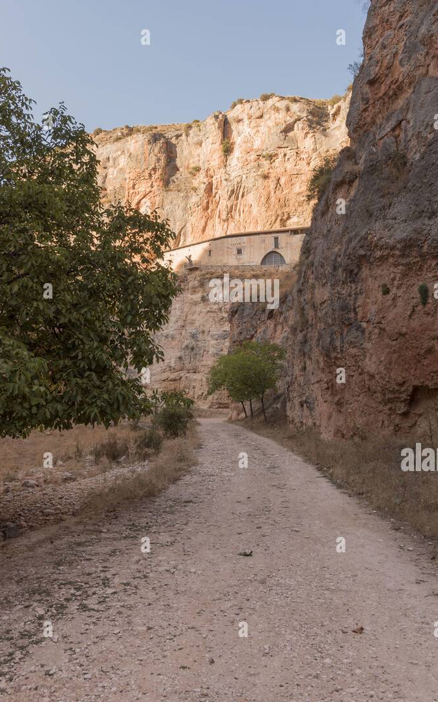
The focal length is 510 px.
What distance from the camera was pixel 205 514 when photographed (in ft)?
32.1

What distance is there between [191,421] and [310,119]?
5466 centimetres

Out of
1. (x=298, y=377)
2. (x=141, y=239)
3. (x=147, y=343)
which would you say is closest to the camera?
(x=147, y=343)

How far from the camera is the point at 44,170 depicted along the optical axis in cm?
896

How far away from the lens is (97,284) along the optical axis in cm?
847

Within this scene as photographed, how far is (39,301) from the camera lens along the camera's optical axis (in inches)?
281

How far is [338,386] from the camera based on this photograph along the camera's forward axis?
17137 mm

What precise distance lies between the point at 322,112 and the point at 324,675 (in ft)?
260

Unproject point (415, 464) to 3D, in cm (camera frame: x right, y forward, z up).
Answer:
(429, 1107, -246)

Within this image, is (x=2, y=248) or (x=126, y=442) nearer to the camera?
(x=2, y=248)

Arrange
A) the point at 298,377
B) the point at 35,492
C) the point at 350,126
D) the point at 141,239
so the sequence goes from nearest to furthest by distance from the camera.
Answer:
the point at 141,239 < the point at 35,492 < the point at 350,126 < the point at 298,377

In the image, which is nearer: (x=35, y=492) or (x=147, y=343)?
(x=147, y=343)

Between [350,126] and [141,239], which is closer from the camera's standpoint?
[141,239]

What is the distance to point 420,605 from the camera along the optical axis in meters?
5.27

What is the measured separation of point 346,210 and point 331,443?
793cm

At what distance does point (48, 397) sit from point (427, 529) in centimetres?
578

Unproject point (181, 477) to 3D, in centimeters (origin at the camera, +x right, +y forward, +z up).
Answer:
(-100, 1400, -337)

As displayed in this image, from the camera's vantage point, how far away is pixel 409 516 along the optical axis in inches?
334

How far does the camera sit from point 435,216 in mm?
12152

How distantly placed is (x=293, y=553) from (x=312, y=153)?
68.7m

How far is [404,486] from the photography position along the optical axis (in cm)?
1010

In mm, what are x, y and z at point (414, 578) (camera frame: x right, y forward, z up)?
(2286, 6012, -2653)

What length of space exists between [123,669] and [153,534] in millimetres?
4266
